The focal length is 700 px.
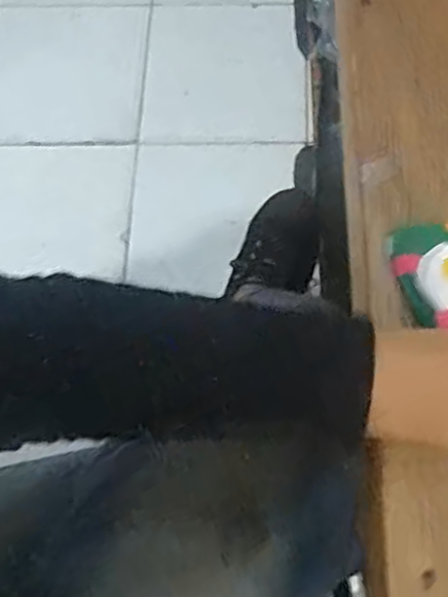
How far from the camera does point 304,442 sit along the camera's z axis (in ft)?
1.348

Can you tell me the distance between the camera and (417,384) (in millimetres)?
282

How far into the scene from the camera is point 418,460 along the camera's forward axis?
31.8 centimetres

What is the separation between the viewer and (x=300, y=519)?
41.0 cm

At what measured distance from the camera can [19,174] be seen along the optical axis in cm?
131.0

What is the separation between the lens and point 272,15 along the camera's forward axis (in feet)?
4.308

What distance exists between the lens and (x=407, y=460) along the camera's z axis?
0.319 metres

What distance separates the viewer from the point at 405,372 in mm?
283

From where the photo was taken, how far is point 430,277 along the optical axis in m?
0.314
